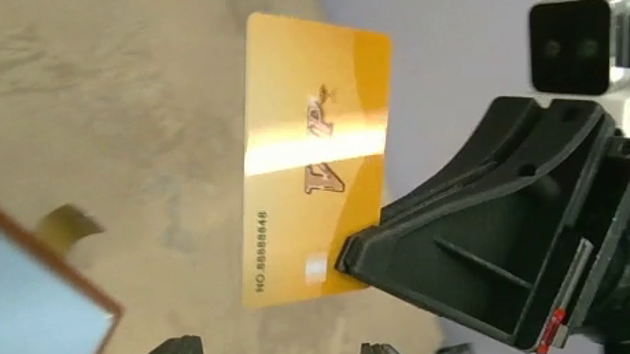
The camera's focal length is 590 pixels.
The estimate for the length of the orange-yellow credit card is 0.083 m.
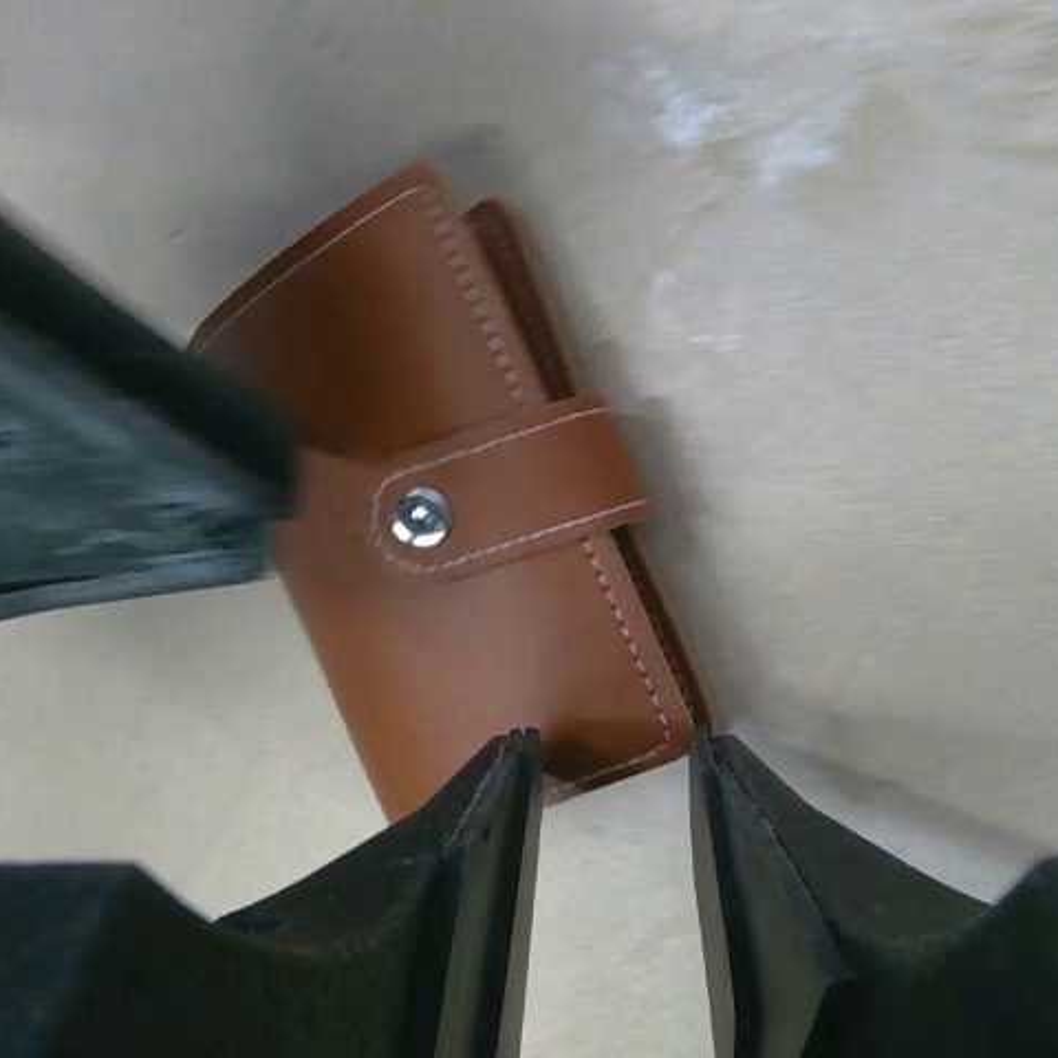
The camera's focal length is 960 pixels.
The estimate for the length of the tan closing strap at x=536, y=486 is 0.044 m.
